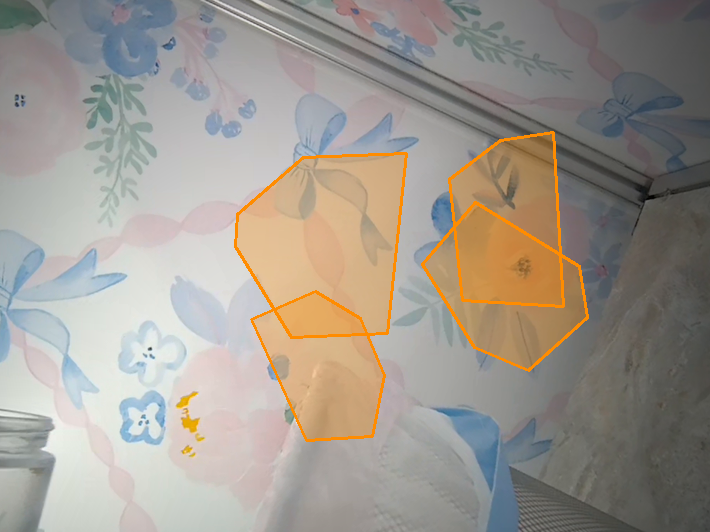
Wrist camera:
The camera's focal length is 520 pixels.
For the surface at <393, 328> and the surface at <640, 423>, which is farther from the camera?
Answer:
the surface at <393, 328>
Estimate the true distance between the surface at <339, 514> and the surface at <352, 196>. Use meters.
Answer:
~0.478 metres
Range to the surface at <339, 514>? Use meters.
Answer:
~0.207 metres
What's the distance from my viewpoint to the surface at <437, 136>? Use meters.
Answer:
~0.655 metres
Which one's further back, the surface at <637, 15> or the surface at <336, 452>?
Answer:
the surface at <637, 15>
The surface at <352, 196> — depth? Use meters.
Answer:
~0.652 metres
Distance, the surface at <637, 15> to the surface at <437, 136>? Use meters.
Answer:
~0.293 metres
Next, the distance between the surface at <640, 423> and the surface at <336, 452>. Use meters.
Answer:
~0.345 metres
